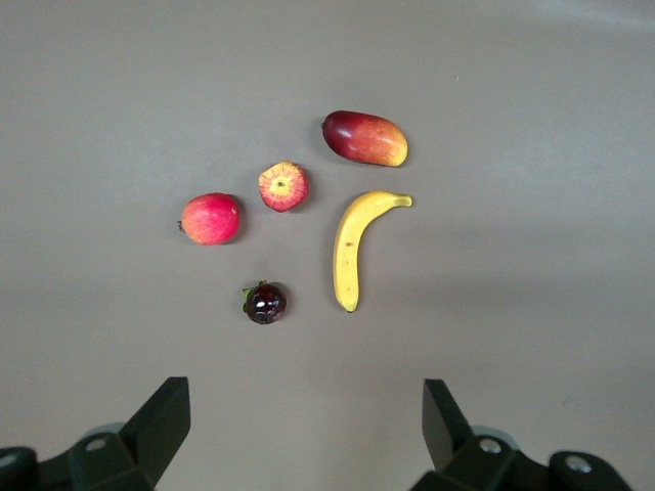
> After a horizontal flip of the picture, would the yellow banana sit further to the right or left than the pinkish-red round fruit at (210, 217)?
left
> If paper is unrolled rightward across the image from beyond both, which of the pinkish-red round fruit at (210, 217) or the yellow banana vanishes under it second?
the yellow banana
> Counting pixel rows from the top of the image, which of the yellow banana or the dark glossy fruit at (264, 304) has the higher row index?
the dark glossy fruit
